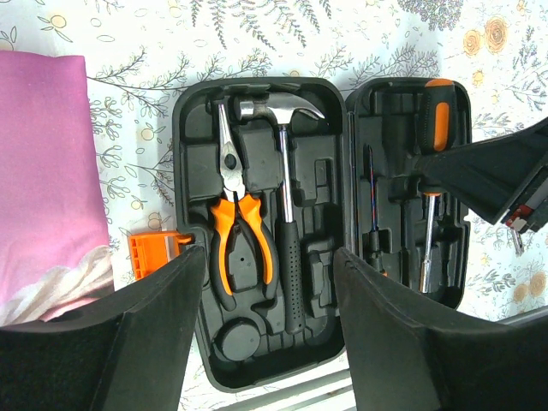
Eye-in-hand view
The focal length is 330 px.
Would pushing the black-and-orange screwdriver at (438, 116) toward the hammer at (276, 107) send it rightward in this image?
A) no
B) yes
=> A
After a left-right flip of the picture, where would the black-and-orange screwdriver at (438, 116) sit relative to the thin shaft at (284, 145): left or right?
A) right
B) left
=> B
